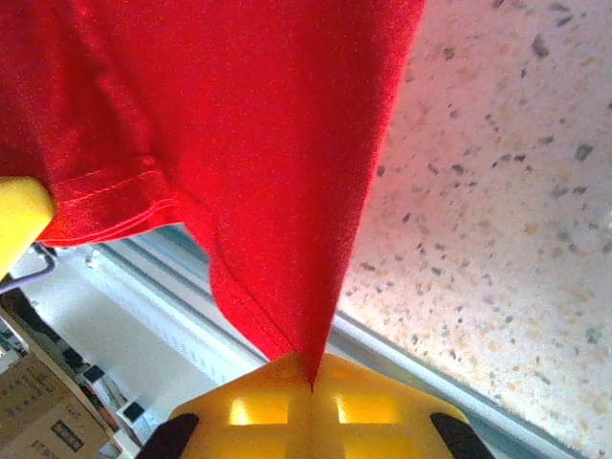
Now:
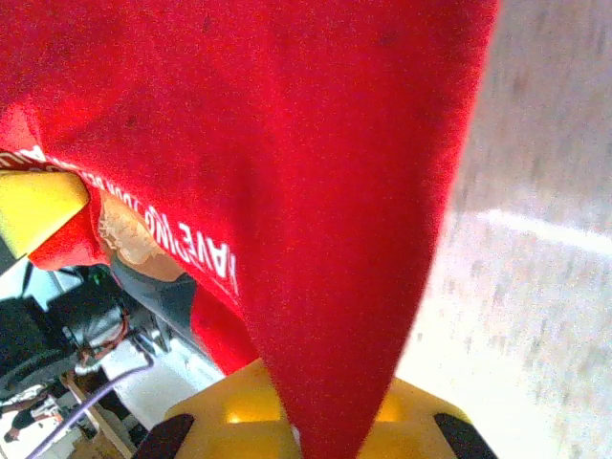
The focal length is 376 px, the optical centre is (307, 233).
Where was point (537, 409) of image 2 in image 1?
[551, 275]
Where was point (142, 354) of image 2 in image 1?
[42, 256]
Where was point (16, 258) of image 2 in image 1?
out of view
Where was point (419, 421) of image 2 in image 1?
on the gripper
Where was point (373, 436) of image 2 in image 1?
on the gripper
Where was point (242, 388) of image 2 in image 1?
on the gripper
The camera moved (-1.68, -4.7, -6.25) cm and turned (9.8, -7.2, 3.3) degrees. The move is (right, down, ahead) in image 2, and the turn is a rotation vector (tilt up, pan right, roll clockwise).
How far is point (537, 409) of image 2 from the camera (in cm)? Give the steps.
In image 1: (551, 275)
Lens distortion: small
Corrected for the turn = (551, 275) rotated by (-9.8, 7.2, -3.3) degrees = (639, 332)
Parallax in x = 639 - 537 = 102 px
Pixels from centre = 639 - 307 = 332 px
Depth = (focal length * move right - pixels from centre * move ahead) / parallax = (376 * (-1.68) - 332 * (-6.25)) / 102 = (-631.68 - (-2075)) / 102 = 1443.32 / 102 = 14.2 cm
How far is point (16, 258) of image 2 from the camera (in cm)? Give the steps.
In image 1: out of view, so can't triangulate
Depth: about 14.8 cm
